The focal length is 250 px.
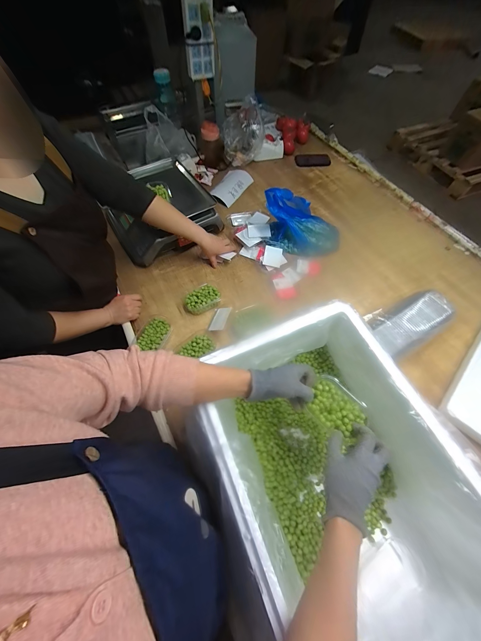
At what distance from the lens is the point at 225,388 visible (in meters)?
0.391

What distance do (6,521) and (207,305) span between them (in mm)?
607

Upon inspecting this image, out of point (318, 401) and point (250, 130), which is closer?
point (318, 401)

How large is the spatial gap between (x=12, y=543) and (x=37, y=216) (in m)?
0.518

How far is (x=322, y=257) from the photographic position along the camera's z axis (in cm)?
88.4

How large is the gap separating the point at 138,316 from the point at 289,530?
0.643m

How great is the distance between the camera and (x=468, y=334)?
2.437 ft

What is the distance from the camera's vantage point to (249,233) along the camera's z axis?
88.1 centimetres

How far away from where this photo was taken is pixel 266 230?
0.897 meters

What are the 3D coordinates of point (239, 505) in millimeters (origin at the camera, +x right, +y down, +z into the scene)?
(-1, 259, 344)

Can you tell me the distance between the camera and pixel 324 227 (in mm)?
879

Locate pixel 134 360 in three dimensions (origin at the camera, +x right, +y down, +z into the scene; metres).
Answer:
(-0.156, 0.058, 0.362)

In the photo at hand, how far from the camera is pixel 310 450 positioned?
56.0cm

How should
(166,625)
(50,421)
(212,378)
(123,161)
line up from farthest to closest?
(123,161), (212,378), (50,421), (166,625)

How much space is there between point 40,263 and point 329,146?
134.5 cm

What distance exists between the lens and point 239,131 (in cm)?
105.5

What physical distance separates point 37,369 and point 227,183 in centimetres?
99.7

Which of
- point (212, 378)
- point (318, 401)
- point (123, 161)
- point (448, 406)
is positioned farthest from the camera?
point (123, 161)

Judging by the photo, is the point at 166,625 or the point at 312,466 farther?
the point at 312,466

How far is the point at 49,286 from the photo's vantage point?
1.738ft

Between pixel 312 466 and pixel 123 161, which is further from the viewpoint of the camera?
pixel 123 161

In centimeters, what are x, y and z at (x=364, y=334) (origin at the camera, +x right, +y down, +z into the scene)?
(23.7, 2.7, 47.0)

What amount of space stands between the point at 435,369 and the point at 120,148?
155.4cm
